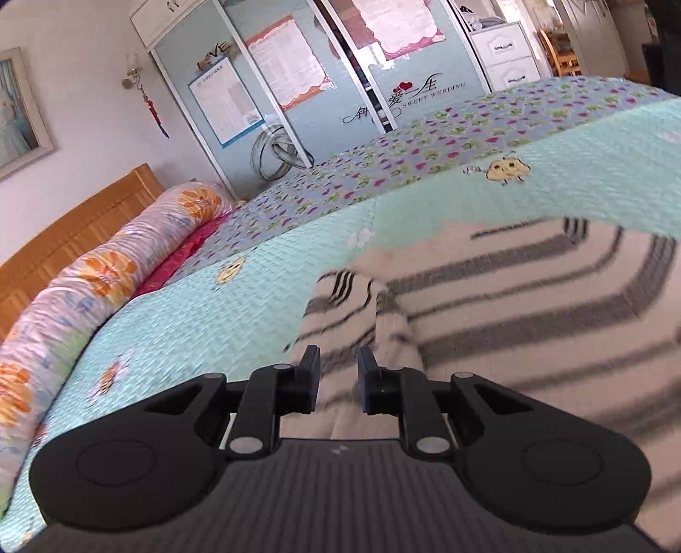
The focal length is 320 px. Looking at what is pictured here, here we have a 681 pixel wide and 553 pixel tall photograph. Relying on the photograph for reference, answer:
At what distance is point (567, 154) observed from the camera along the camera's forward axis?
0.382m

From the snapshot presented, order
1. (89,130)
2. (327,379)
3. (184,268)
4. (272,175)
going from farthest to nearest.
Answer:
(272,175) > (89,130) > (184,268) > (327,379)

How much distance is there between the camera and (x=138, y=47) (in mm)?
1644

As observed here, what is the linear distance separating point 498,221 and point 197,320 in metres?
0.516

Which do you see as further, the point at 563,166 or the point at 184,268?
the point at 184,268

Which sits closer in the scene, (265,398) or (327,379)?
(265,398)

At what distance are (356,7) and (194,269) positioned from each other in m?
1.873

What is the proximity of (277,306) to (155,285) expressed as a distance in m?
0.803

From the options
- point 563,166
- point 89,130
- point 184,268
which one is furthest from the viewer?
point 89,130

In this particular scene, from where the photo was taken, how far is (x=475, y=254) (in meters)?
0.293

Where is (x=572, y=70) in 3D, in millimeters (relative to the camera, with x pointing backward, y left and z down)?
(-2573, -2932, -2642)

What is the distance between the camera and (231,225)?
1.164 metres

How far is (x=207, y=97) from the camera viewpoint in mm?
1979

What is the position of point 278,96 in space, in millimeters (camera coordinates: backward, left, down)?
(-1950, 456, -1278)

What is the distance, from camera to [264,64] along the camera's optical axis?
1810mm

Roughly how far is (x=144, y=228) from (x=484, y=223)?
1149 millimetres

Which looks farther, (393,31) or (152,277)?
(393,31)

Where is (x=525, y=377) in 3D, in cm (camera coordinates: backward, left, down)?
(-16.7, -11.3, 6.2)

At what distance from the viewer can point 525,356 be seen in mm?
178

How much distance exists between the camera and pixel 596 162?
0.322m

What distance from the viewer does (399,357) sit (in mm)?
217

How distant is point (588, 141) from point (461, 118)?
557mm

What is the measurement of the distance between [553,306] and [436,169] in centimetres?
47.5
